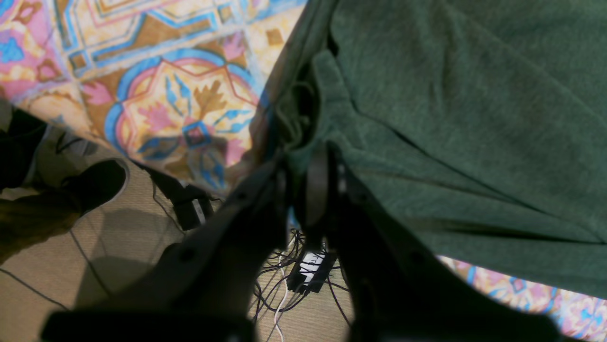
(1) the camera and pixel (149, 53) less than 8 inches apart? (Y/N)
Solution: Y
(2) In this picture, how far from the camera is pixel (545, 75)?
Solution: 5.9 inches
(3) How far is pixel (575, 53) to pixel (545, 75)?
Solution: 1.0 inches
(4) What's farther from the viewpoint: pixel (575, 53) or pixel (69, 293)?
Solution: Pixel (69, 293)
